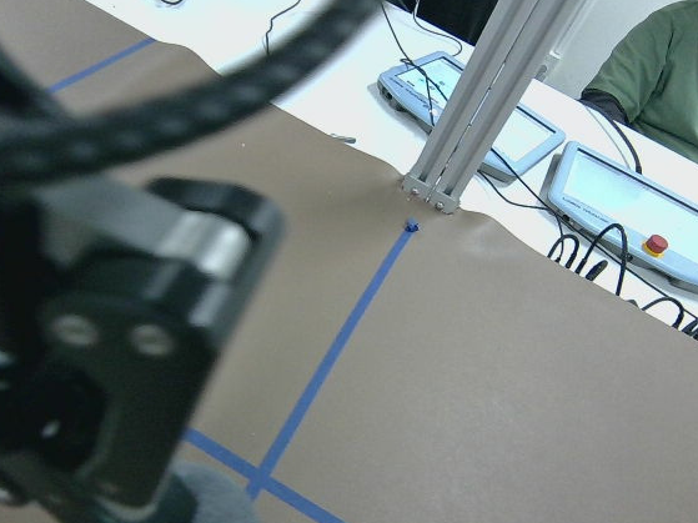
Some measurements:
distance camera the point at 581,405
21.3 inches.
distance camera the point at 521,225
34.5 inches.
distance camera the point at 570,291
25.4 inches.
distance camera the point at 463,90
22.3 inches.
